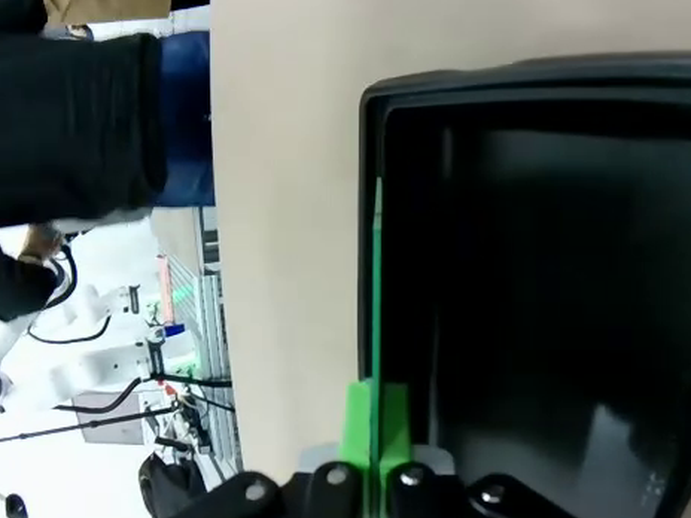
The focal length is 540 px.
Prompt: Camera-wise, point (207,423) or point (127,274), which is closer? Format: JSON
Response: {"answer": "point (207,423)"}

